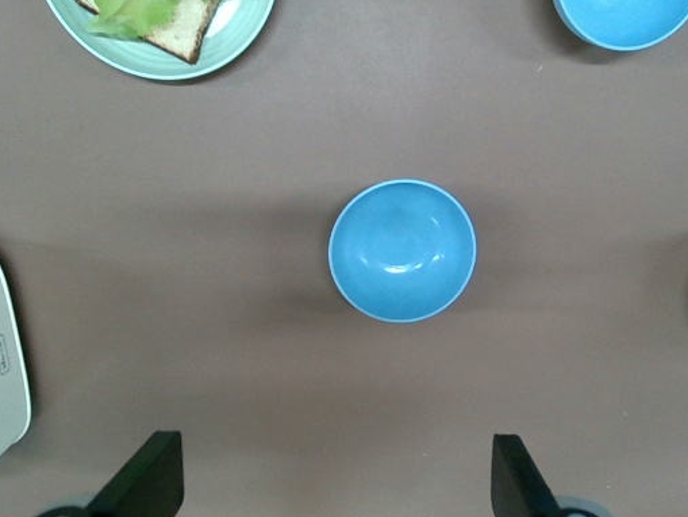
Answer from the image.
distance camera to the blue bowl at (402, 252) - 519 mm.
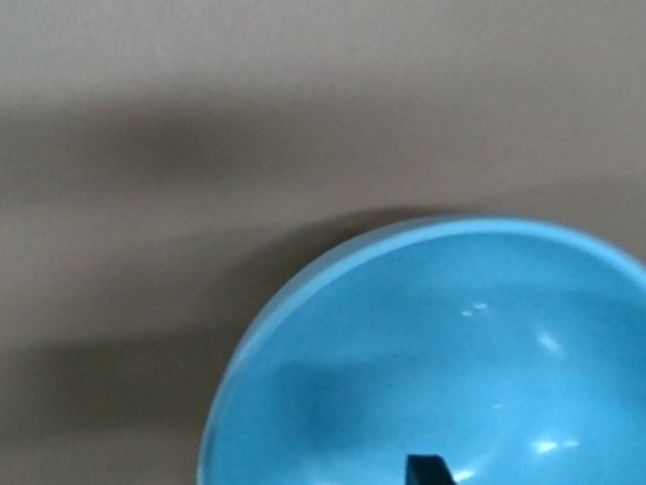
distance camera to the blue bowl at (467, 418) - 240 mm.
